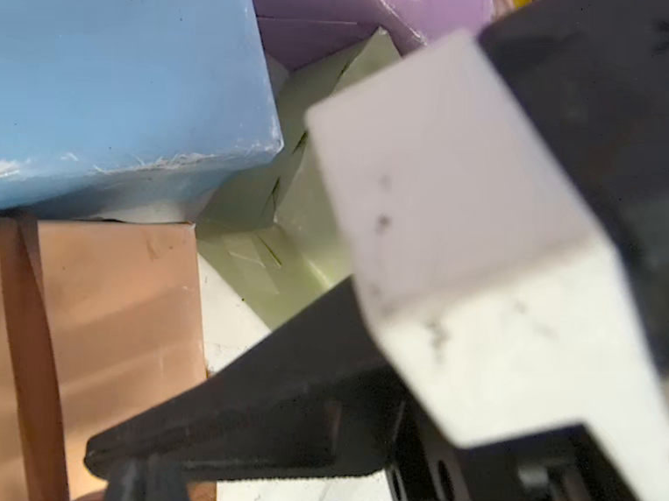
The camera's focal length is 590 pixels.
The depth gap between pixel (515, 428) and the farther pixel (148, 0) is 11.9 cm.
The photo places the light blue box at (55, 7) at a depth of 16.3 cm.
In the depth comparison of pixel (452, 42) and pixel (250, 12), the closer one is pixel (452, 42).
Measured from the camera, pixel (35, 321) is 15.7 cm away.
